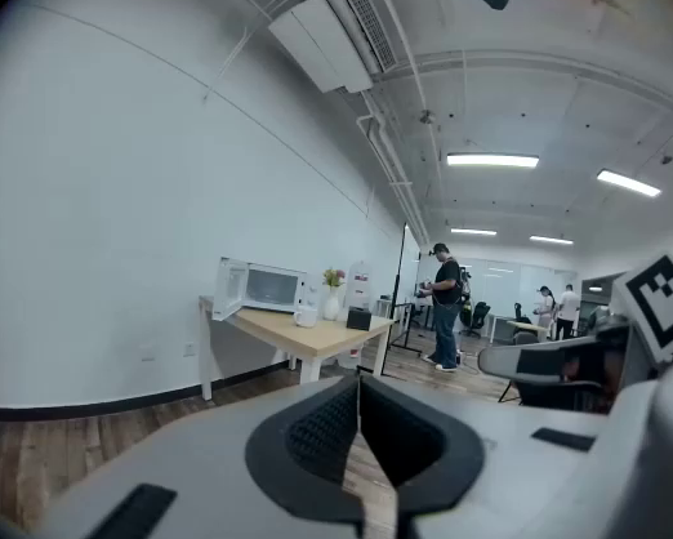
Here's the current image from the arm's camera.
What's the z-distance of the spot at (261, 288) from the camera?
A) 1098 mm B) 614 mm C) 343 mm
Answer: A
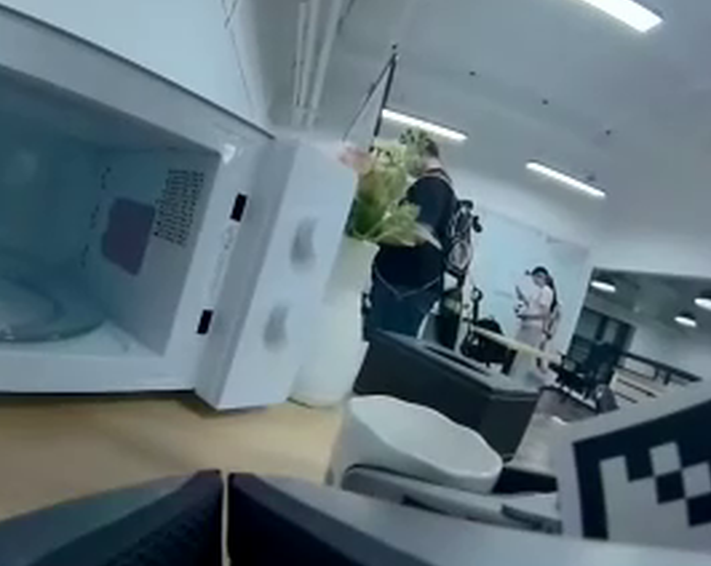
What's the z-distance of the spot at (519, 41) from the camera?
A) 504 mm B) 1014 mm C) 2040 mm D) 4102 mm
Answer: D
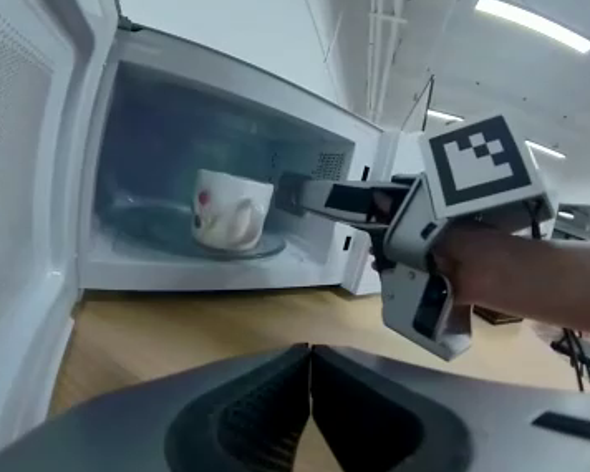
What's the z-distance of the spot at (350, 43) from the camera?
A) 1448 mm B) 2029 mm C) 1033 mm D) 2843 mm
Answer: D
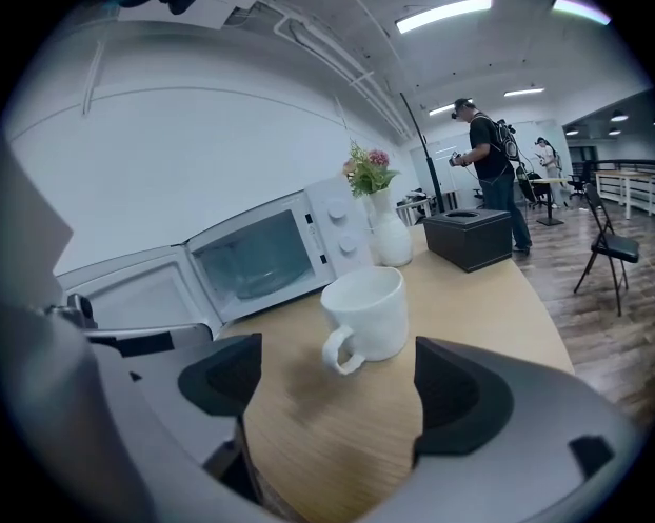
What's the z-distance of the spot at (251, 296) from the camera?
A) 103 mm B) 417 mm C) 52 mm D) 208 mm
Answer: B
